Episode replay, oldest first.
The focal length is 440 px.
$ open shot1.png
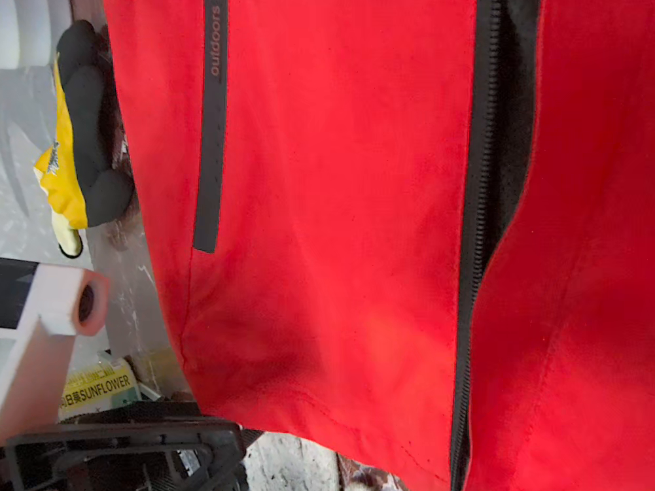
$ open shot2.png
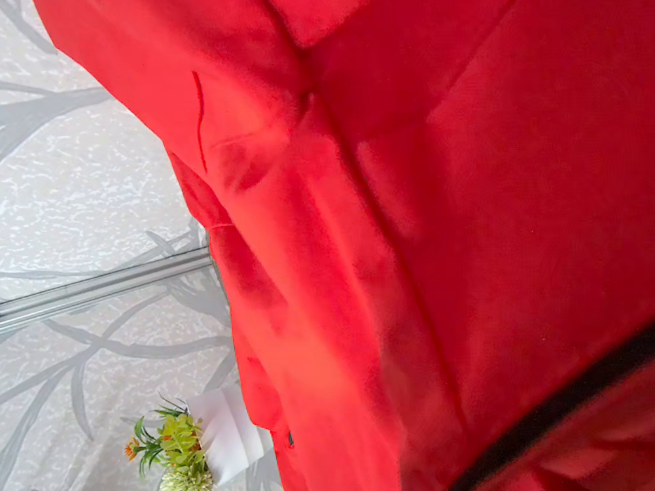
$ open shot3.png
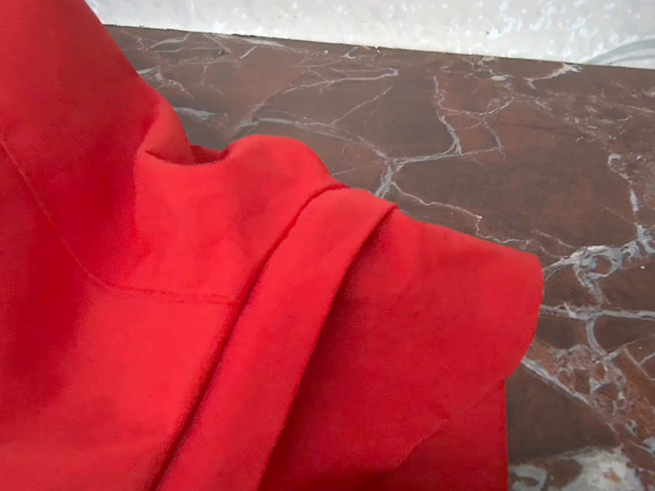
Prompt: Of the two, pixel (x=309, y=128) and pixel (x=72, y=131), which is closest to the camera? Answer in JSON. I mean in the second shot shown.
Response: {"estimate": "pixel (x=309, y=128)"}

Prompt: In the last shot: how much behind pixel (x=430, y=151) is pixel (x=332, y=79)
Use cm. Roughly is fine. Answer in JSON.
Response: {"estimate_cm": 6}

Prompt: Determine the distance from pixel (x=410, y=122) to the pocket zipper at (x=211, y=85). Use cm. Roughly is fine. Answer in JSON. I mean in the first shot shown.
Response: {"estimate_cm": 14}

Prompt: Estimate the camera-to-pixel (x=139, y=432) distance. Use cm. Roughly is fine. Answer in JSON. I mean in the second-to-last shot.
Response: {"estimate_cm": 67}

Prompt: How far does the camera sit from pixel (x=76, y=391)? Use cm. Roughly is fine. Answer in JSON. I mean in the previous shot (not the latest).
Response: {"estimate_cm": 86}

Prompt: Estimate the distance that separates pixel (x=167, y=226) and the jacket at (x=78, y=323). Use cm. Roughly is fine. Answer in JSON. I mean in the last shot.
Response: {"estimate_cm": 3}

